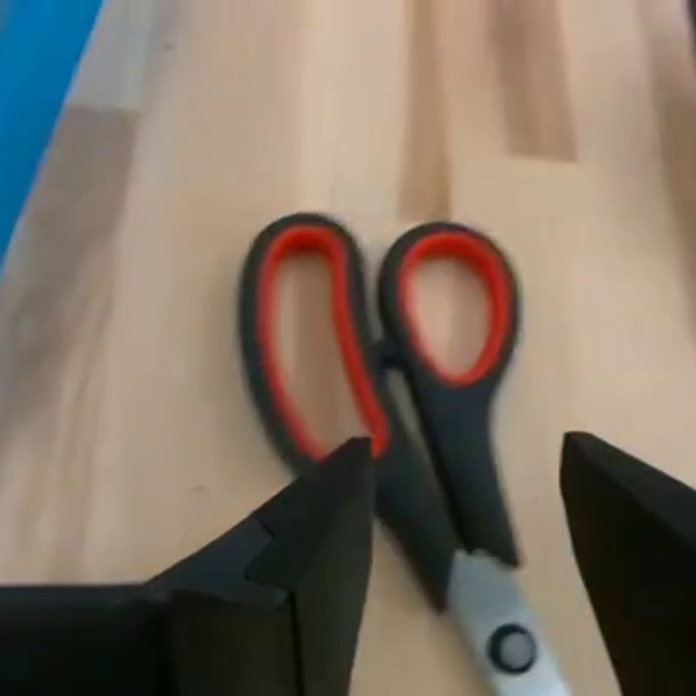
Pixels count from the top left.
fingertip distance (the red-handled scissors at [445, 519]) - 4.9 cm
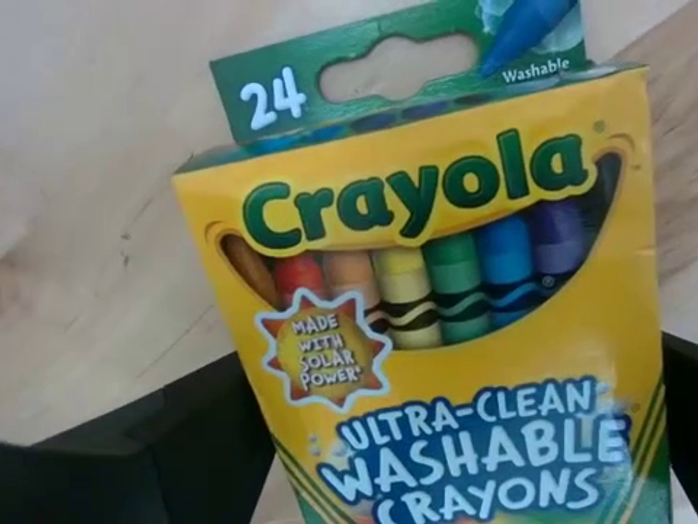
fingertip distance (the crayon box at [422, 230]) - 4.9 cm
